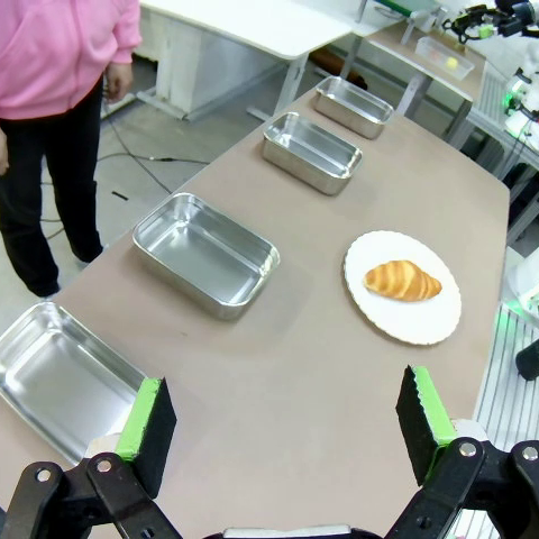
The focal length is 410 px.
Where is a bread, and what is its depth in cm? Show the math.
Location: (402, 280)
Opposite edges: (403, 259), (403, 300)
Size in the image = 300 - 259 = 41 px
Physical size: about 6.6 cm
Distance = focal length * physical size / size in the image = 410 * 6.6 / 41 = 66.0 cm
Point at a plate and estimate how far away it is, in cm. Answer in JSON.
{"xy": [414, 328], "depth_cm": 60.2}
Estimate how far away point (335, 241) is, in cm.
68.3
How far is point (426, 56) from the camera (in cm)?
153.8
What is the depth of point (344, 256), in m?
0.67
